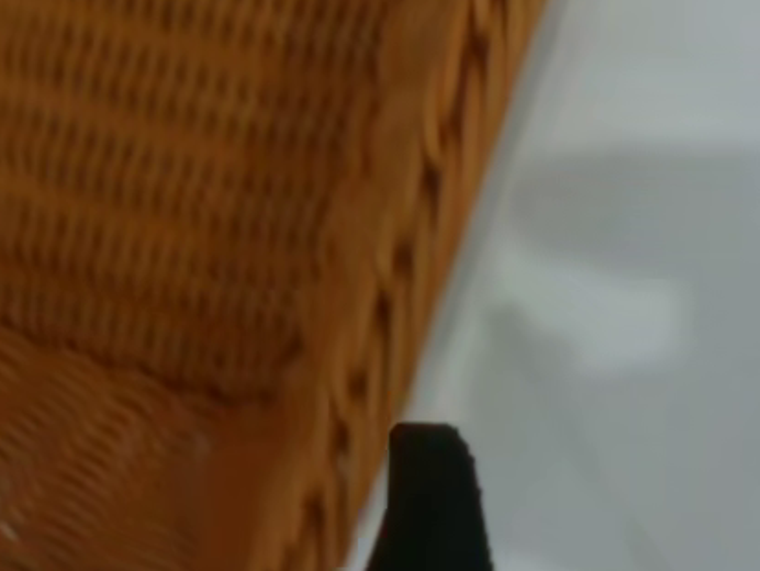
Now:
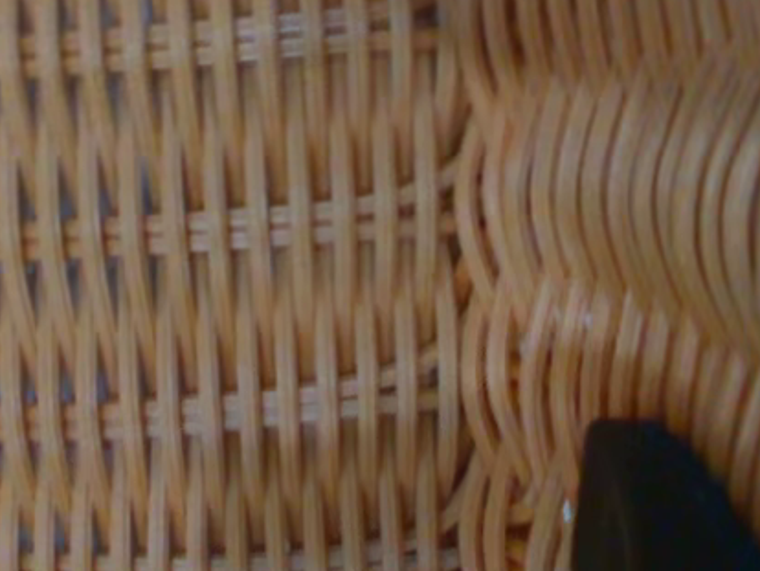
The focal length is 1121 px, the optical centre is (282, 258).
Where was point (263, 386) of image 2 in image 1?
[376, 37]
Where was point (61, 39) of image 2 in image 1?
out of view
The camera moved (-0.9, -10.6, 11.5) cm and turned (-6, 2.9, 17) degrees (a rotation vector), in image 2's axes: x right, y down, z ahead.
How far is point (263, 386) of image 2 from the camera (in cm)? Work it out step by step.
Match in image 1: (376, 37)
Lens distortion: small
Corrected for the turn = (376, 37) rotated by (6, -2.9, -17) degrees = (234, -96)
Shift in y = -96 − 386 = -482 px
Pixels from centre = -96 − 258 = -354 px
Depth = (focal length × move down − pixels from centre × move ahead) / shift = (1121 × (-10.6) − (-354) × 11.5) / (-482) = (-11882.6 − (-4071)) / (-482) = -7811.6 / (-482) = 16.2 cm
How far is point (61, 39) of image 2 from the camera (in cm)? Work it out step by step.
Match in image 1: out of view, so can't triangulate
Estimated depth ≈ 15.5 cm
